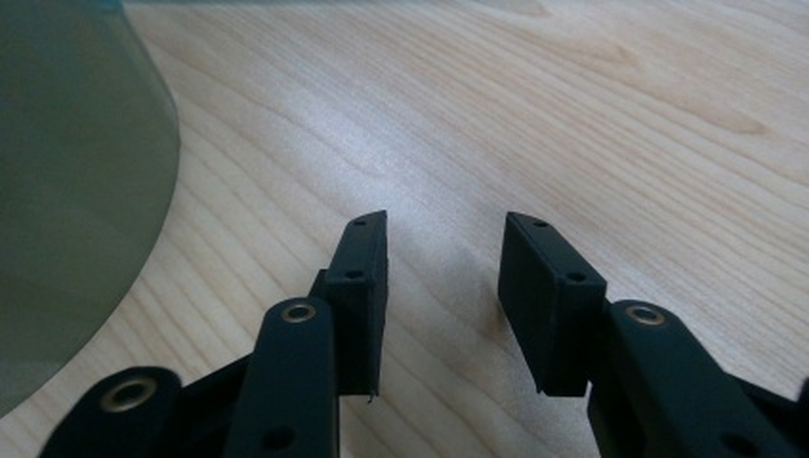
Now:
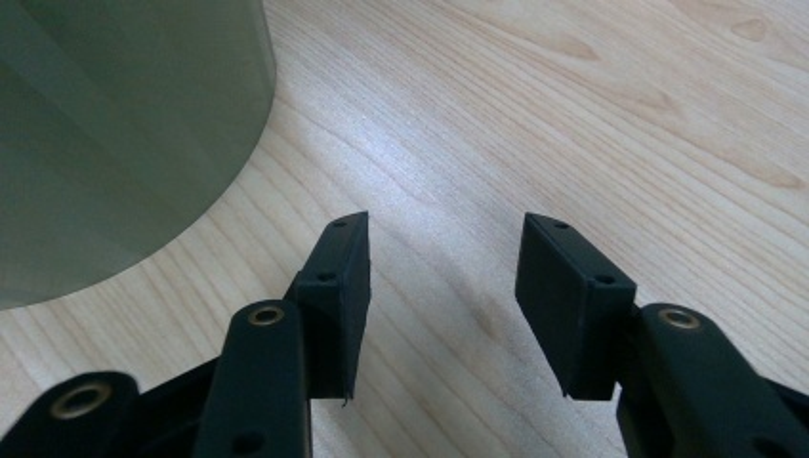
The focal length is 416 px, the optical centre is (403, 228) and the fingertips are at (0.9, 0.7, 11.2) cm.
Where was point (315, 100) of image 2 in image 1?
[252, 76]
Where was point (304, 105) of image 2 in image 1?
[240, 83]
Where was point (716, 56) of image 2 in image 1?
[671, 6]
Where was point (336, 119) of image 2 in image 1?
[275, 94]
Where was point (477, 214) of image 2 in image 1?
[429, 183]
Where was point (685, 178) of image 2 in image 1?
[645, 130]
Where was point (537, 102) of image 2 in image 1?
[487, 63]
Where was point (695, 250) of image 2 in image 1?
[659, 204]
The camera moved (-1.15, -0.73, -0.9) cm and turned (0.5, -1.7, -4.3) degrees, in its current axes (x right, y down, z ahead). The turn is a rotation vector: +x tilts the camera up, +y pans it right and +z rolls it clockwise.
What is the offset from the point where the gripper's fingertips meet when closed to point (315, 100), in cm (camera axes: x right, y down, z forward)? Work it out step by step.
Match in image 1: (252, 76)
Lens distortion: small
Corrected for the turn = (252, 76) rotated by (-0.5, 1.7, 4.3) degrees = (278, 71)
Disparity in x = 278 - 315 = -37 px
Pixels from centre = 278 - 403 = -125 px
Depth = (focal length * move right - pixels from centre * move ahead) / disparity = (416 * (-1.15) - (-125) * (-0.9)) / (-37) = (-478.4 - 112.5) / (-37) = -590.9 / (-37) = 16.0 cm
Right of the camera = (x - centre x) * depth / focal length = (315 - 403) * 16.0 / 416 = -3.4 cm
Down from the camera = (y - centre y) * depth / focal length = (100 - 228) * 16.0 / 416 = -4.9 cm
Offset = (right, down, depth) - fingertips = (-3.4, -4.9, 16.0) - (0.9, 0.7, 11.2) = (-4.3, -5.6, 4.8) cm
Between the fingers? no
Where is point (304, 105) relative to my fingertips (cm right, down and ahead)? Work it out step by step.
Match in image 1: (240, 83)
Lens distortion: small
Corrected for the turn = (240, 83) rotated by (-0.5, 1.7, 4.3) degrees = (266, 77)
Disparity in x = 266 - 304 = -38 px
Pixels from centre = 266 - 403 = -137 px
Depth = (focal length * move right - pixels from centre * move ahead) / disparity = (416 * (-1.15) - (-137) * (-0.9)) / (-38) = (-478.4 - 123.3) / (-38) = -601.7 / (-38) = 15.8 cm
Right of the camera = (x - centre x) * depth / focal length = (304 - 403) * 15.8 / 416 = -3.8 cm
Down from the camera = (y - centre y) * depth / focal length = (105 - 228) * 15.8 / 416 = -4.7 cm
Offset = (right, down, depth) - fingertips = (-3.8, -4.7, 15.8) - (0.9, 0.7, 11.2) = (-4.7, -5.4, 4.6) cm
Between the fingers? no
